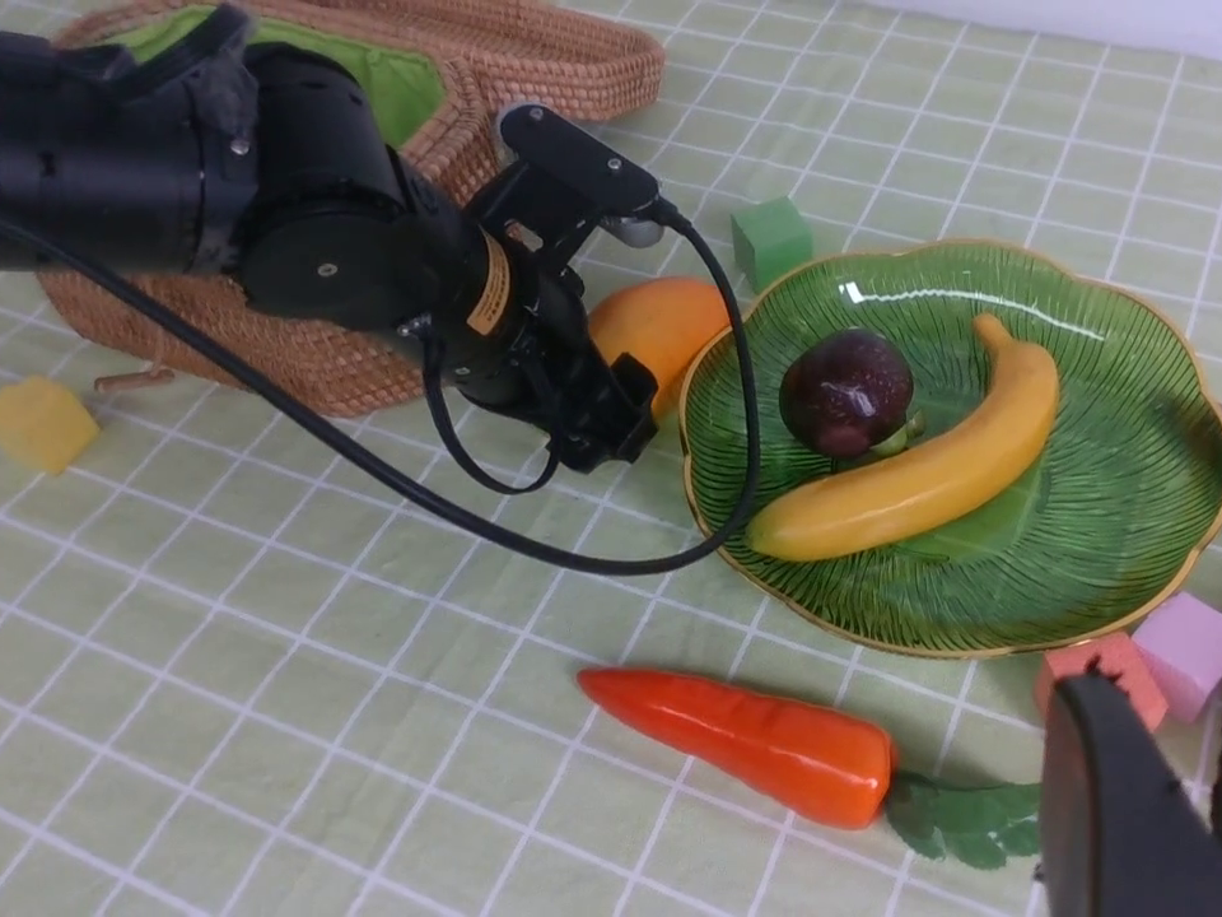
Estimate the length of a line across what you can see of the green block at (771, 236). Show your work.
Physical size ≈ 4.3 cm
Endpoints: (737, 258), (803, 217)
Apparent size = √((803 - 737)² + (258 - 217)²) = 78 px
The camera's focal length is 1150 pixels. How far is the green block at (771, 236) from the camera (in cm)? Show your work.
Depth = focal length · physical size / apparent size = 1150 · 4.3 / 78 = 63.4 cm
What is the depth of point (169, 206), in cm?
32.7
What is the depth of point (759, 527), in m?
0.513
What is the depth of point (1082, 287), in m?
0.587
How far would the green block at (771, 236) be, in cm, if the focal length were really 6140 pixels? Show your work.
Depth = focal length · physical size / apparent size = 6140 · 4.3 / 78 = 338.5 cm
